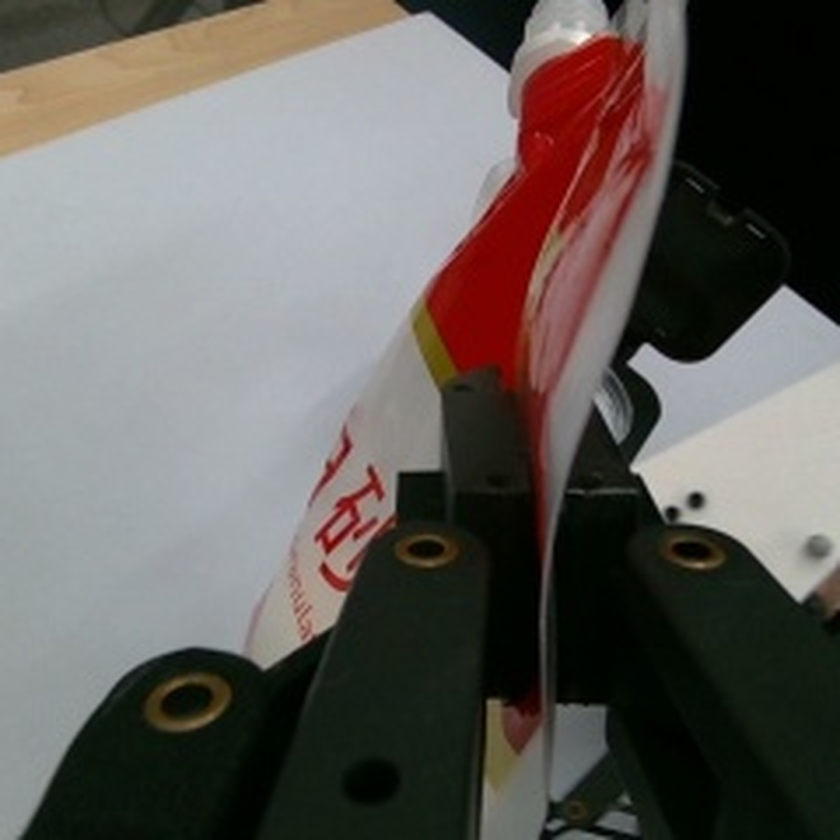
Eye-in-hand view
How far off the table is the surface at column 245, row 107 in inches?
~0.0 inches
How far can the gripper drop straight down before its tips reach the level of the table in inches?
~8.6 inches
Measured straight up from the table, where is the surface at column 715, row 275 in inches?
~5.3 inches
